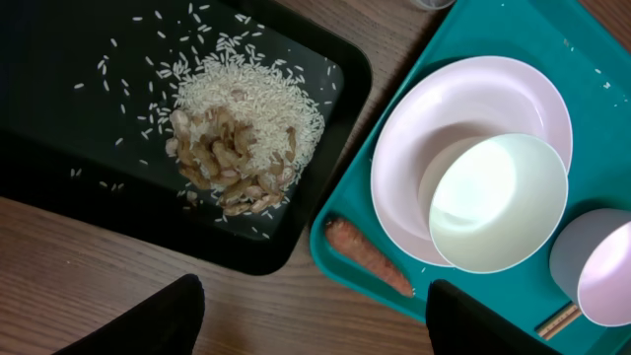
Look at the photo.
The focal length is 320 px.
Need to align with the black tray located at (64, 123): what's my horizontal and vertical correction (centimeters)? Round it.

left 19 centimetres / up 1 centimetre

Which way should you move, and how far in each direction, so you point directly at the pale plate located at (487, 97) (centimeters)? Round it.

right 15 centimetres / up 2 centimetres

Would you say the small bowl located at (500, 195) is less than 40 centimetres from the gripper's fingertips?

yes

Would a 9.3 centimetres advance of the TCP along its approach vector fall short of the pale plate?

yes

please estimate depth for the black tray
In centimeters, please. Round it.

23 centimetres

